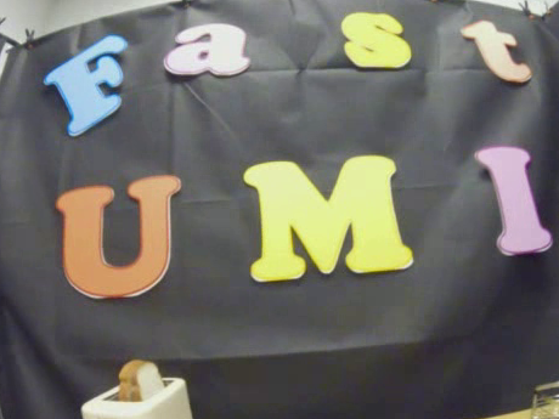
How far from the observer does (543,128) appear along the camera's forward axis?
87.6 cm

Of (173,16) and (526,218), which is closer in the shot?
(526,218)

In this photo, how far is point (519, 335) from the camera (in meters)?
0.719

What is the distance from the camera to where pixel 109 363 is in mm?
741

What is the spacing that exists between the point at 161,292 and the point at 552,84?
49.42 inches

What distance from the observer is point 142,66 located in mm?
1002

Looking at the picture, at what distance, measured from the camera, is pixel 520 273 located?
76.4 cm

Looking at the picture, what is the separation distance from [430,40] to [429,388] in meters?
1.034

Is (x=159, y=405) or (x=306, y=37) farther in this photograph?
(x=306, y=37)

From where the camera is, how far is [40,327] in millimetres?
775

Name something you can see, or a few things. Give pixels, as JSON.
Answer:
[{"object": "small wire holder", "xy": [557, 413]}]

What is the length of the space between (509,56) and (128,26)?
1.136 meters

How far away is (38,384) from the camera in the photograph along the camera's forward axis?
0.748 meters

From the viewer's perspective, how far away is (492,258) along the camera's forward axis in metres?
0.770

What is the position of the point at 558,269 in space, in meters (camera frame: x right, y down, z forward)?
(0.659, 0.118, 0.765)

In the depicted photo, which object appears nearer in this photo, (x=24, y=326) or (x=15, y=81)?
(x=24, y=326)

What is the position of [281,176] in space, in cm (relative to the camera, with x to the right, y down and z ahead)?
(0.4, -8.4, 87.0)

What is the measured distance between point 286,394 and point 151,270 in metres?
0.409
